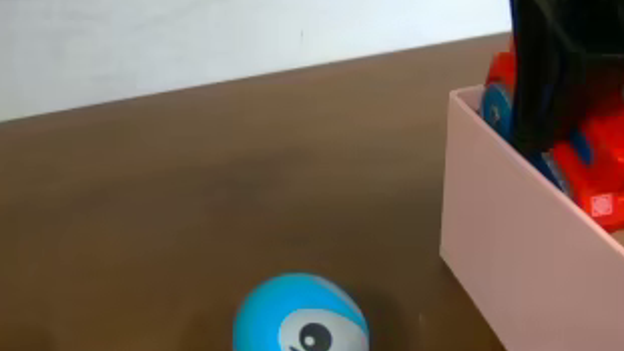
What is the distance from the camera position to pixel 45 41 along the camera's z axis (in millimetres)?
552

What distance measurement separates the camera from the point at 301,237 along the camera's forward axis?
0.406 metres

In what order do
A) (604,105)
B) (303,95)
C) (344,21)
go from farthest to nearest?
(344,21)
(303,95)
(604,105)

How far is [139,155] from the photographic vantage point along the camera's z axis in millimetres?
504

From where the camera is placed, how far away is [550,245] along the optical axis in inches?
10.35

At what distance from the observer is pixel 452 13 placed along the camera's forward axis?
63.5 cm

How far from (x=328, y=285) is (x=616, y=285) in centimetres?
11.0

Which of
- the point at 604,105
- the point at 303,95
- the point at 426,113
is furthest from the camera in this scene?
the point at 303,95

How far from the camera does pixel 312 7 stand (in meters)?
0.599

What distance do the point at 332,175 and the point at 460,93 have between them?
5.72 inches

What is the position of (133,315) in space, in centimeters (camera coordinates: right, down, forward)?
(-10.0, 7.8, 35.2)

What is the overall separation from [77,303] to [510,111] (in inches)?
9.91

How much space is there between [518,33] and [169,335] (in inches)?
8.67

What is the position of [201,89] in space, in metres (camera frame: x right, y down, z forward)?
(-0.104, -0.081, 0.603)

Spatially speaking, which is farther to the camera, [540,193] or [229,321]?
[229,321]

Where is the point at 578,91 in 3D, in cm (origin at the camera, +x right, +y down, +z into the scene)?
(9.2, -2.9, 24.7)

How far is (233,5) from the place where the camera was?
0.580 metres

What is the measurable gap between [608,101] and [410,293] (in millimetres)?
148

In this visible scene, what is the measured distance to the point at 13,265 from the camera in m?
0.395

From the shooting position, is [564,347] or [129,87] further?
[129,87]

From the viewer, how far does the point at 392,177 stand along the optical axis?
1.501ft

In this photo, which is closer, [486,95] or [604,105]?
[604,105]
